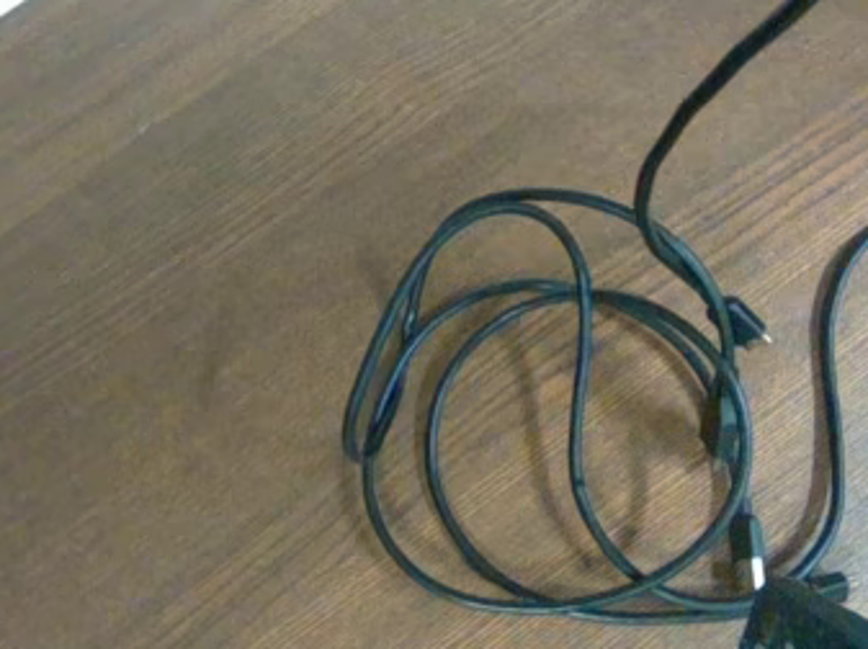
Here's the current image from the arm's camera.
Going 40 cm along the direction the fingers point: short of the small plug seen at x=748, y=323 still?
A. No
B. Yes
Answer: A
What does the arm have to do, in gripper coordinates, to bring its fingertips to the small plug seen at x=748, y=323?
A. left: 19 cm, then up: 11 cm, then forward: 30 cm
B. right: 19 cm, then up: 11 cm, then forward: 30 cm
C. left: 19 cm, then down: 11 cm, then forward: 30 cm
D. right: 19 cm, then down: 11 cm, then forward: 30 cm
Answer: D
